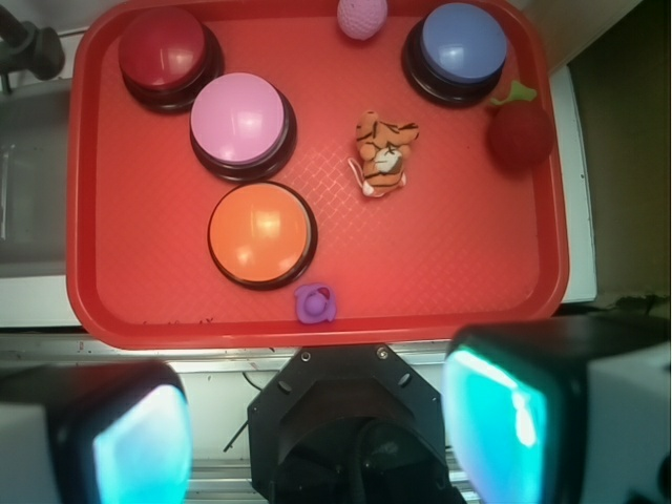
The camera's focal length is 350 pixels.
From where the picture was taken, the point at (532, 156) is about 26.0 centimeters away.
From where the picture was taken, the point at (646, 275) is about 25.1 centimeters away.
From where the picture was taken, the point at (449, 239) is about 29.5 centimeters away.
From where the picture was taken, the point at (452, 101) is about 28.7 centimeters away.
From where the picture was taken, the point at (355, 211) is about 29.4 centimeters away.
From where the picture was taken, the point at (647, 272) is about 25.0 centimeters away.
